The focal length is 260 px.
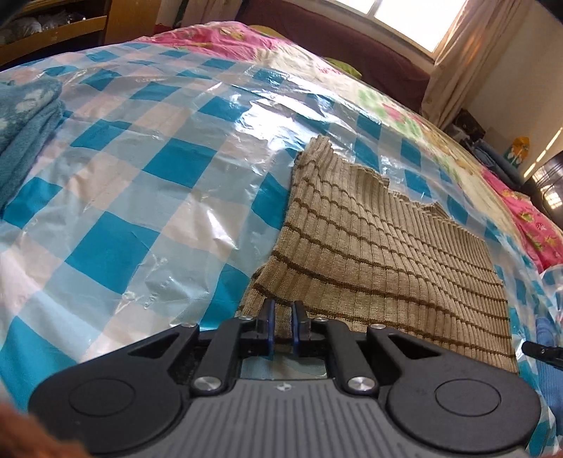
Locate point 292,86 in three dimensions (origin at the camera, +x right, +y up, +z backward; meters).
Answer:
(0.020, 0.304, -0.436)

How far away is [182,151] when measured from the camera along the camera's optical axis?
23.3 cm

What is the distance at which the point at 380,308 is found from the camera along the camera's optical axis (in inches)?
7.48

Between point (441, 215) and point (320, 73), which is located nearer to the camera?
point (441, 215)

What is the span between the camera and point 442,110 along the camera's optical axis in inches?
60.00

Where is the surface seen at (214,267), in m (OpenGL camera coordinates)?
(-0.047, -0.016, -0.178)

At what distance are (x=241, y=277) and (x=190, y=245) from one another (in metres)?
0.04

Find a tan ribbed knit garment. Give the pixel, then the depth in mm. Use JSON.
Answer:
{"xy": [387, 246], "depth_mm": 237}

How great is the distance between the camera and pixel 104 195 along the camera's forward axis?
0.18m

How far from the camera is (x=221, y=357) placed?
7.2 centimetres

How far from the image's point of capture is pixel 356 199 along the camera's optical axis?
273mm

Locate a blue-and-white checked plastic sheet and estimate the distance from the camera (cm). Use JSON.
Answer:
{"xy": [140, 175], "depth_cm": 20.2}

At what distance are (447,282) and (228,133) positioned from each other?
299 millimetres

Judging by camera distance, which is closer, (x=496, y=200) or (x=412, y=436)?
(x=412, y=436)

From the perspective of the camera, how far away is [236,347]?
8.3 centimetres

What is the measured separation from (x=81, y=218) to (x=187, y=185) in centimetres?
9.7

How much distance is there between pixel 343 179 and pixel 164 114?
0.722 ft

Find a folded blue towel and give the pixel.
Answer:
(25, 116)

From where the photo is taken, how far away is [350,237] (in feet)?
0.73

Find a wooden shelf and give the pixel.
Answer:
[52,31]

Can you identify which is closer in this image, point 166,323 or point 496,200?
point 166,323
